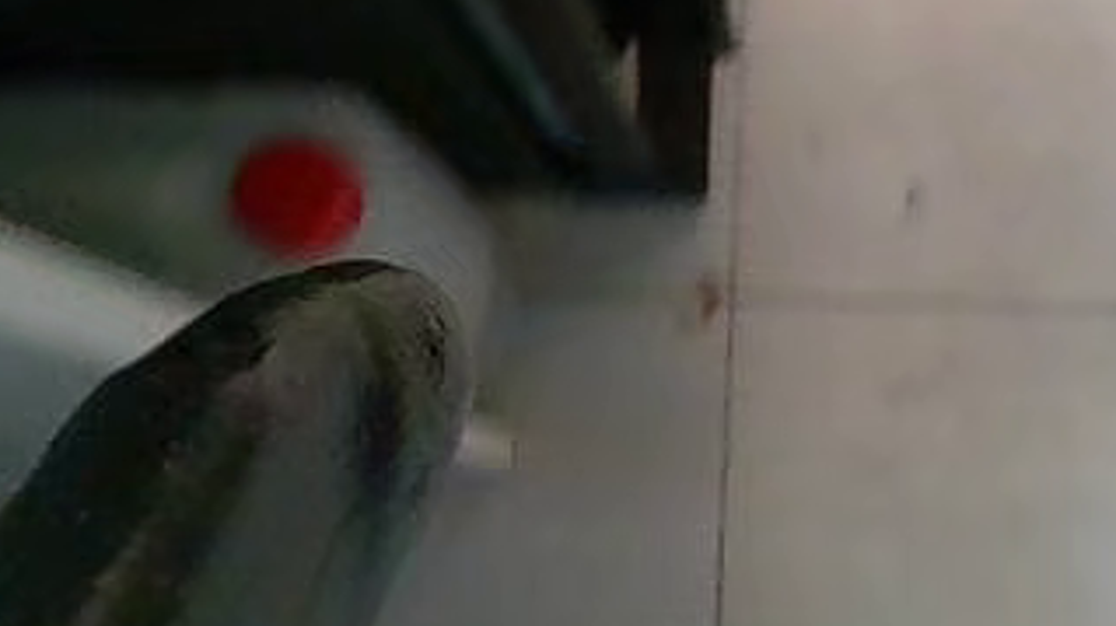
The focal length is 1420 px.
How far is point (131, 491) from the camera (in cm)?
6.7
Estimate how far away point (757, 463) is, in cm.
67.1
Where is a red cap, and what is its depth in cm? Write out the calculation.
Position in the image: (299, 190)
Edges: (232, 197), (365, 197)
Span in the image = 365 - 232 = 133 px
True span ≈ 4.3 cm
Distance = focal length × true span / span in the image = 1420 × 4.3 / 133 = 45.9 cm
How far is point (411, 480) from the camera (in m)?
0.100
